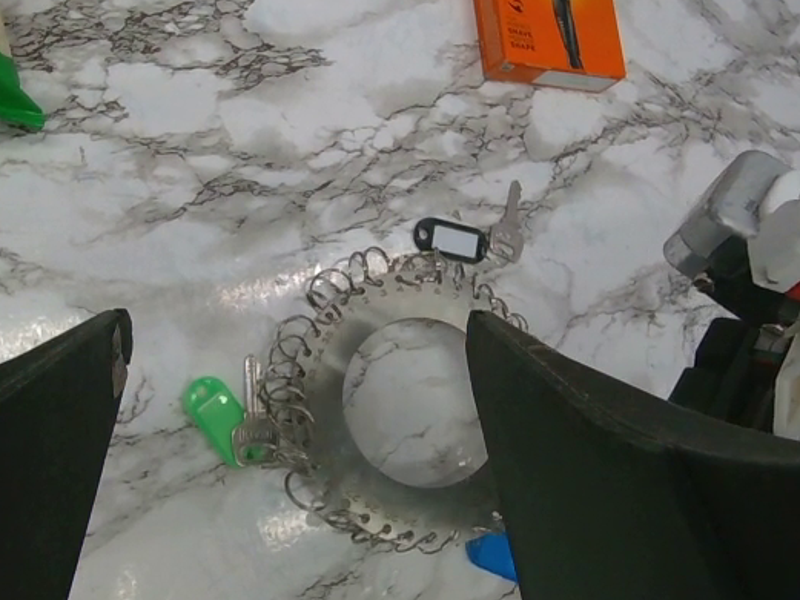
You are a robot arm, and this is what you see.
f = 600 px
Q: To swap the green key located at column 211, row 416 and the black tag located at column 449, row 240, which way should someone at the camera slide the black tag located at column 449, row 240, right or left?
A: left
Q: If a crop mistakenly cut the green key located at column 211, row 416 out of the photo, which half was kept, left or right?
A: right
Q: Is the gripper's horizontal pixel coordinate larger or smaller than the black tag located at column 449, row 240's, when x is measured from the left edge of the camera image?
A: smaller
